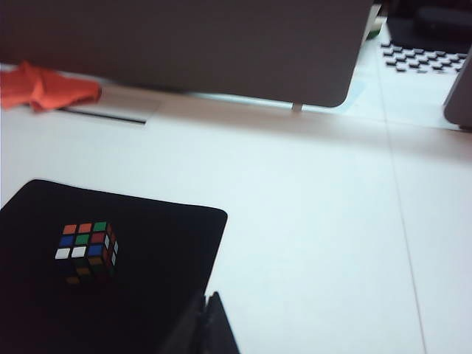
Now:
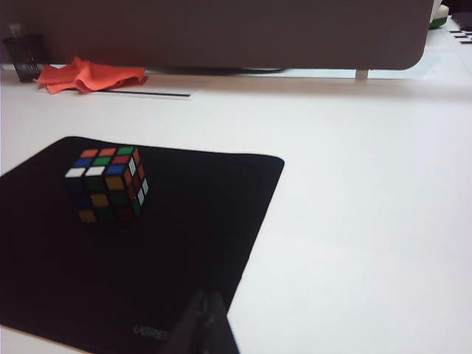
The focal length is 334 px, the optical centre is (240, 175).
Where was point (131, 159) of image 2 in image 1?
[106, 236]
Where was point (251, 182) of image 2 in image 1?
[201, 238]
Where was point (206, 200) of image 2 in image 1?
[166, 258]
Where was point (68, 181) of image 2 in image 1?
[58, 261]
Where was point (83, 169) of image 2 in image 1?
[68, 249]
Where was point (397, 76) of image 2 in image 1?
[327, 110]
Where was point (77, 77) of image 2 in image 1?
[32, 96]
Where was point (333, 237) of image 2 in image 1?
[259, 294]
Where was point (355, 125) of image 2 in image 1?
[286, 171]
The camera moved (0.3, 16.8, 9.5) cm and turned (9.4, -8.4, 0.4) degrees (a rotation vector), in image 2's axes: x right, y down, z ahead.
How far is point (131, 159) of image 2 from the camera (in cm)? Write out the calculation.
In image 1: (106, 236)
Lens distortion: small
Without the rotation = (106, 236) rotated by (-9.4, 8.4, -0.4) degrees = (156, 291)
Parallax in y = 291 - 159 = 132 px
Pixels from centre = 291 - 175 = 116 px
Depth = (focal length * move down - pixels from centre * move ahead) / parallax = (334 * 16.8 - 116 * 9.5) / 132 = (5611.2 - 1102) / 132 = 4509.2 / 132 = 34.2 cm
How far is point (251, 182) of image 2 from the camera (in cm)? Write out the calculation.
In image 1: (201, 238)
Lens distortion: small
Without the rotation = (201, 238) rotated by (-9.4, 8.4, -0.4) degrees = (250, 297)
Parallax in y = 297 - 182 = 115 px
Pixels from centre = 297 - 175 = 122 px
Depth = (focal length * move down - pixels from centre * move ahead) / parallax = (334 * 16.8 - 122 * 9.5) / 115 = (5611.2 - 1159) / 115 = 4452.2 / 115 = 38.7 cm
